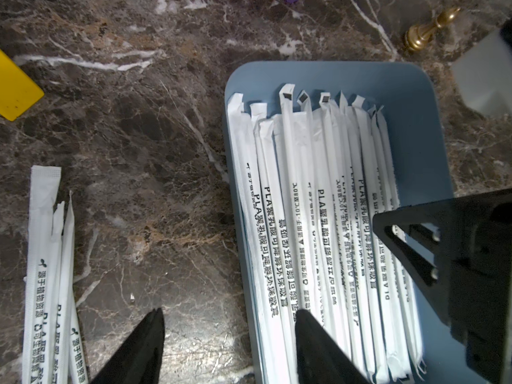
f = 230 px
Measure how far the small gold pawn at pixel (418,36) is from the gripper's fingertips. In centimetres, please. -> 31.7 cm
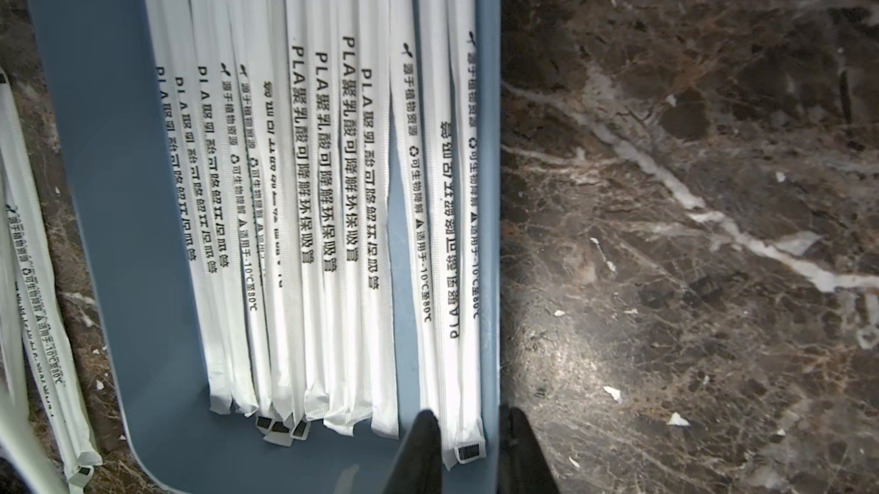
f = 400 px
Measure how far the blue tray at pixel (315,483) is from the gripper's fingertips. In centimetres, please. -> 14.6 cm
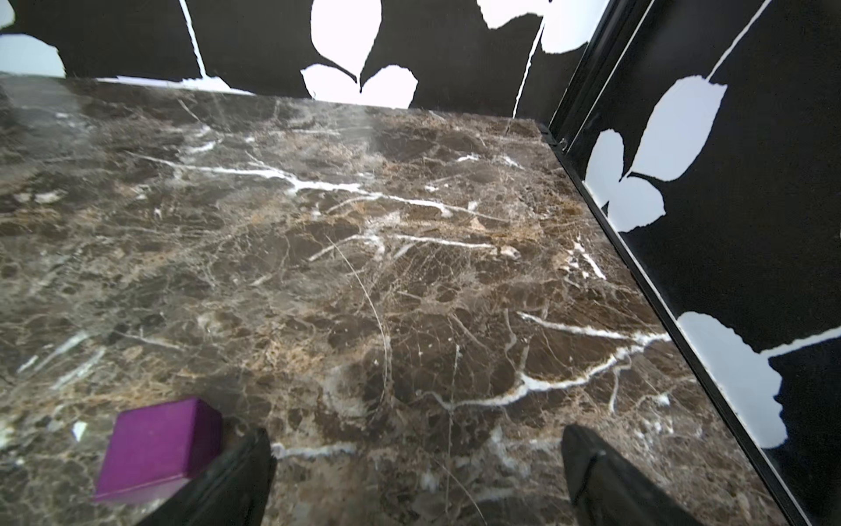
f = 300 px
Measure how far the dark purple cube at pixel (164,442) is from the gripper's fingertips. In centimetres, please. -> 10.4 cm
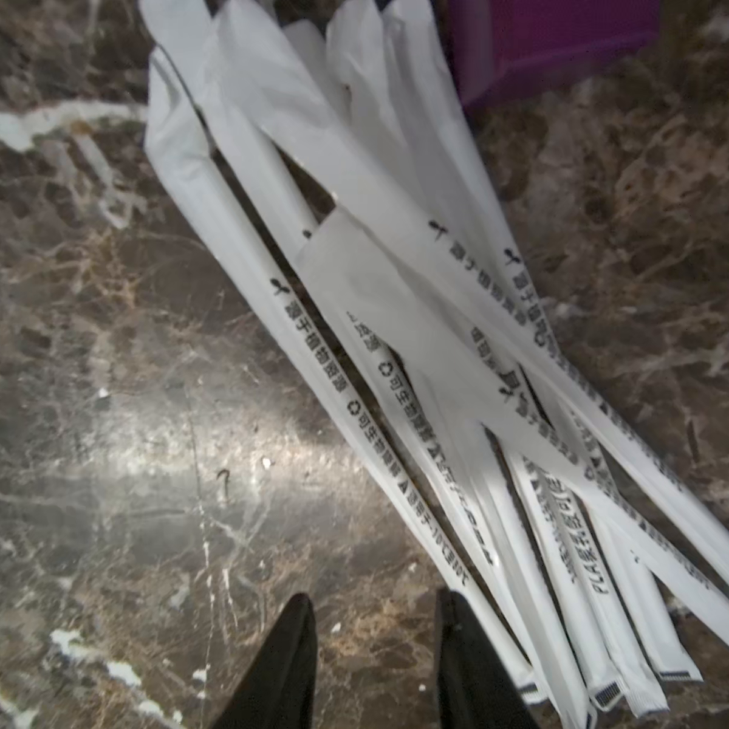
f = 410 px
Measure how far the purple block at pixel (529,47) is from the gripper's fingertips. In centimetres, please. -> 10.9 cm
